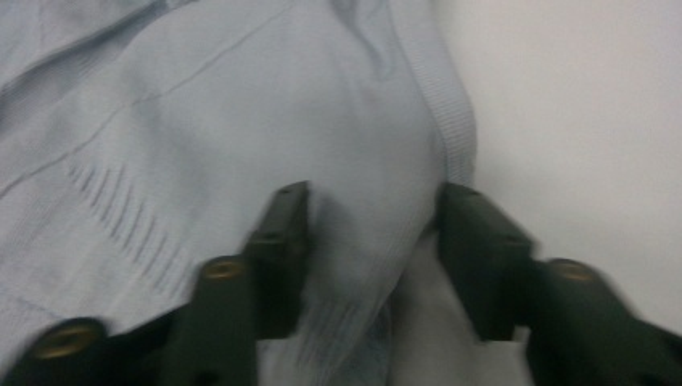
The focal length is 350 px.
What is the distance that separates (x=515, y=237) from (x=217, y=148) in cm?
12.1

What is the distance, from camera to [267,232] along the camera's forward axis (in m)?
0.079

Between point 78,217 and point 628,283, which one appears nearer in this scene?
point 628,283

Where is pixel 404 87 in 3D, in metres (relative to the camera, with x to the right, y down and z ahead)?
(0.024, -0.039, 0.129)

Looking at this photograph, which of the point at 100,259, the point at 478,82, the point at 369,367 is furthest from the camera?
the point at 478,82

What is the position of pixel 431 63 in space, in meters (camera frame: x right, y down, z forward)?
(0.033, -0.047, 0.127)

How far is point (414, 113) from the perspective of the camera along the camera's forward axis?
122mm

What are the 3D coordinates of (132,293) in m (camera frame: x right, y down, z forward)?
(-0.074, 0.036, 0.125)

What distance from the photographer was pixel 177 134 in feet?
0.528

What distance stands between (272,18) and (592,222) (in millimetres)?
163

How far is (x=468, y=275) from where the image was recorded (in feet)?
0.257

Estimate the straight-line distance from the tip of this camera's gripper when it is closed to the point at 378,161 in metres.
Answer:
0.018

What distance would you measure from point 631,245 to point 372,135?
99 mm

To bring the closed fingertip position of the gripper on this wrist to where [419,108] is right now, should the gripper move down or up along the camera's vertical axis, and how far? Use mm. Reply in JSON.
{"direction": "up", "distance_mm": 36}

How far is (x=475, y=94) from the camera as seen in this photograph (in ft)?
0.511

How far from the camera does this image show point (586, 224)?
127 mm

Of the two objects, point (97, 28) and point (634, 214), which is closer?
point (634, 214)

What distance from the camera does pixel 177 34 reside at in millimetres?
184

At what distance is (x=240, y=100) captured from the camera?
0.523ft

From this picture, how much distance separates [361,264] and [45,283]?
127mm

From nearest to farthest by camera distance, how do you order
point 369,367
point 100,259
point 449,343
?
point 369,367 → point 449,343 → point 100,259

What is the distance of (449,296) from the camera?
0.326 ft

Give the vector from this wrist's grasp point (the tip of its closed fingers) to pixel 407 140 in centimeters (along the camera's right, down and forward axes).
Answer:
(1.4, -2.4, 0.5)

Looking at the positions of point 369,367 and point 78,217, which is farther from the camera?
point 78,217

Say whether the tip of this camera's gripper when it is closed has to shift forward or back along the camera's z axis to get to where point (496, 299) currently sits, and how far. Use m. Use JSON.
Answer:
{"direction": "back", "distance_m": 0.043}

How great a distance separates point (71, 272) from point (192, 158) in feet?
0.209

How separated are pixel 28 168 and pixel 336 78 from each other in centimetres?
15.8
